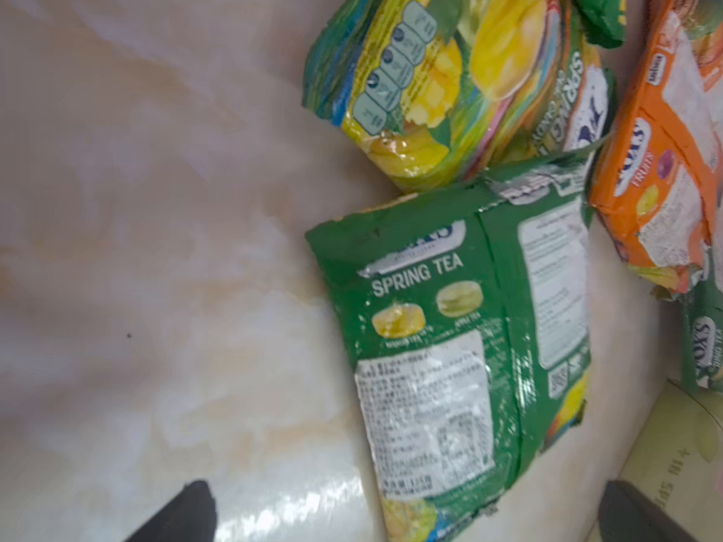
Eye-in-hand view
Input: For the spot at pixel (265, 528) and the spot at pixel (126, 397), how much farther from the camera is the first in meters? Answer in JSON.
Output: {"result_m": 0.024}
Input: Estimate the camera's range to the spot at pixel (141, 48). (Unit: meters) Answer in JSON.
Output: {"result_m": 0.121}
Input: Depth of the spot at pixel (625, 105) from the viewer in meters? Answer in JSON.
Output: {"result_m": 0.211}
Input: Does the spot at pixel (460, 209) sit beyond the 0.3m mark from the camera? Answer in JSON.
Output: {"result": false}
